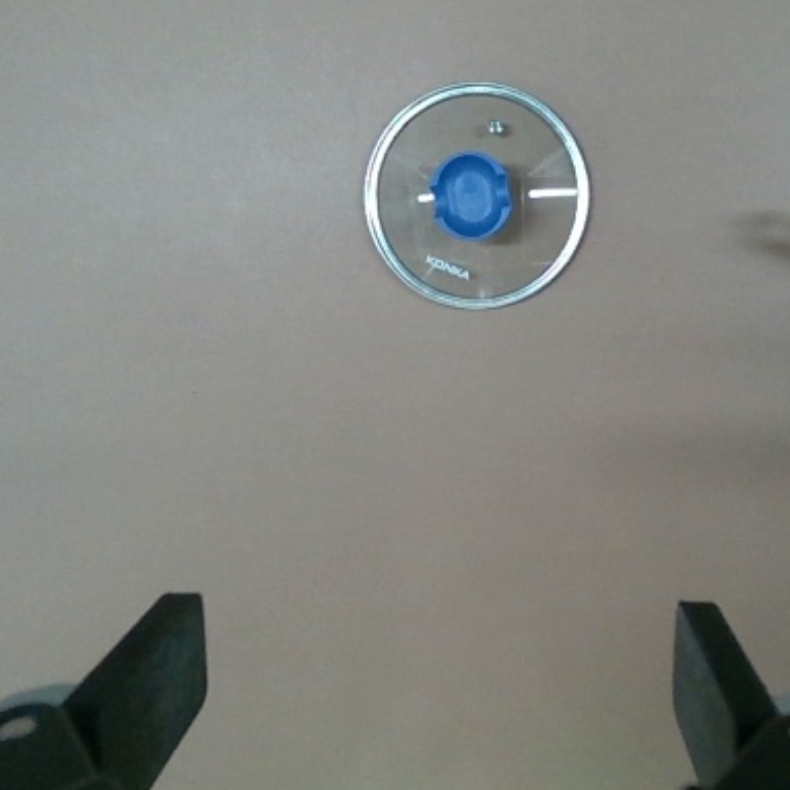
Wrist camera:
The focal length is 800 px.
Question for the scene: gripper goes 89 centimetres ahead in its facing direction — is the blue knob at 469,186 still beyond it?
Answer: No
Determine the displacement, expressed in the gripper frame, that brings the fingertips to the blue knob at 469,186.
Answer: Left: 0.6 centimetres, up: 13.8 centimetres and forward: 41.3 centimetres
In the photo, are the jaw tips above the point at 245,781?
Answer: Yes
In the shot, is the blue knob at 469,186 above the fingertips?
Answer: Yes
